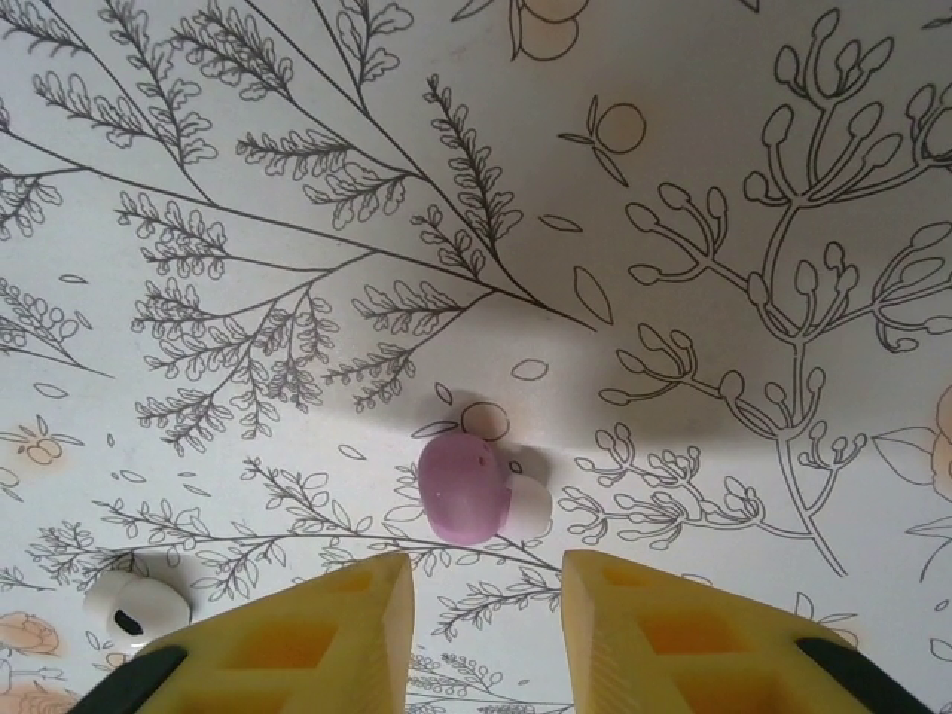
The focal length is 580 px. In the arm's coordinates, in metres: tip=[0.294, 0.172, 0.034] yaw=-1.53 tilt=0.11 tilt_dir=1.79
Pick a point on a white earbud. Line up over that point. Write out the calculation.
White earbud: at (137, 607)
Going straight down, the gripper lands at: (494, 519)
Error right in the picture ~ -0.081 m
Error up in the picture ~ -0.034 m
Picture right, in the arm's axes = (cos(yaw), sin(yaw)) = (cos(-1.53), sin(-1.53)) = (0.041, -0.999)
Picture up, in the arm's axes = (-sin(yaw), cos(yaw)) = (0.999, 0.041)
Move = error right * picture right + error up * picture up = -0.081 * (0.041, -0.999) + (-0.034) * (0.999, 0.041) = (-0.037, 0.080) m
New position = tip + move = (0.294, 0.172) + (-0.037, 0.080) = (0.257, 0.252) m
Length of the move = sqrt((-0.037)**2 + 0.080**2) = 0.088 m
Lined up to begin with (within 0.02 m)? 0.088 >= 0.02, so no
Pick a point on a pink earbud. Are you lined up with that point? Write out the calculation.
Pink earbud: at (458, 484)
Going straight down, the gripper lands at: (494, 519)
Error right in the picture ~ -0.007 m
Error up in the picture ~ 0.006 m
Picture right, in the arm's axes = (cos(yaw), sin(yaw)) = (cos(-1.53), sin(-1.53)) = (0.041, -0.999)
Picture up, in the arm's axes = (-sin(yaw), cos(yaw)) = (0.999, 0.041)
Move = error right * picture right + error up * picture up = -0.007 * (0.041, -0.999) + 0.006 * (0.999, 0.041) = (0.006, 0.007) m
New position = tip + move = (0.294, 0.172) + (0.006, 0.007) = (0.300, 0.179) m
Length of the move = sqrt(0.006**2 + 0.007**2) = 0.009 m
Lined up (within 0.02 m)? 0.009 < 0.02, so yes
